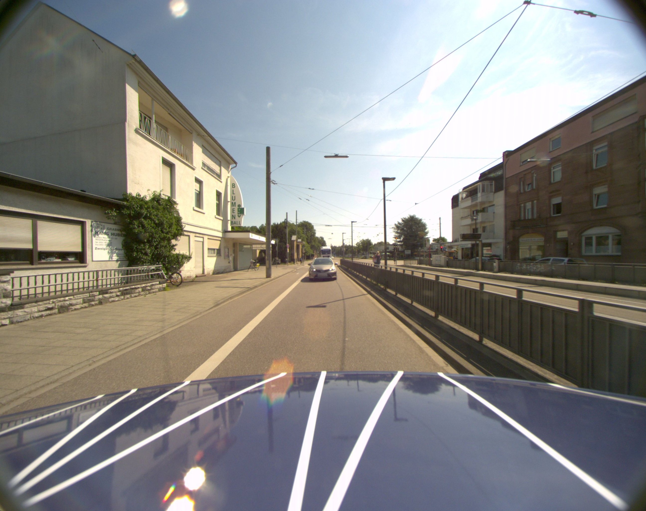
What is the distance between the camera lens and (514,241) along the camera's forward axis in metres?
26.0

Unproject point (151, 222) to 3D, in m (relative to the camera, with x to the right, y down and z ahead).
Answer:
(-7.76, -1.60, 10.19)

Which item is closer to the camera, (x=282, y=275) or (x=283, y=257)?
(x=282, y=275)

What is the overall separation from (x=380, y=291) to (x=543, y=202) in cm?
2679

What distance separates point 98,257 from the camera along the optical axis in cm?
855

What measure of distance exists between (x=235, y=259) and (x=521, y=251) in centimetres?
3182

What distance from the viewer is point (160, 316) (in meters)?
6.26

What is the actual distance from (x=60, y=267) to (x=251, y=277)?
32.1 ft

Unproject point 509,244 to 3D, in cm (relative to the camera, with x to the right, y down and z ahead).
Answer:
(2155, -151, 2636)

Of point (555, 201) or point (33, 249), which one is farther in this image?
point (555, 201)

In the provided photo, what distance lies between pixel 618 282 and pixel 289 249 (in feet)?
115

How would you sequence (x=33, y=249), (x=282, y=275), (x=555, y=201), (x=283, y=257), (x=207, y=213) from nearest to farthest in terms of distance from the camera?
1. (x=33, y=249)
2. (x=207, y=213)
3. (x=282, y=275)
4. (x=555, y=201)
5. (x=283, y=257)

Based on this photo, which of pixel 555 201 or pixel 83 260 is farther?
pixel 555 201

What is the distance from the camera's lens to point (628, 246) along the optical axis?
17481 millimetres

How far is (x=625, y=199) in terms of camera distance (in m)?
17.6

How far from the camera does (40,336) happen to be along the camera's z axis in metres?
4.64

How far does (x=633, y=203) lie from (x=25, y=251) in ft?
111

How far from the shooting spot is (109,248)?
894 centimetres

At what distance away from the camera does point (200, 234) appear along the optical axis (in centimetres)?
1551

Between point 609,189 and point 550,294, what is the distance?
17257 mm

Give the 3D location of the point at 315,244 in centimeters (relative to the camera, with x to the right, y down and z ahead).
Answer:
(-307, -466, 7981)

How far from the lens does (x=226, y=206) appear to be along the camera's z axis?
19.5m

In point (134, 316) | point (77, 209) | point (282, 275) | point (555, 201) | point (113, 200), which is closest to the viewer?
point (134, 316)
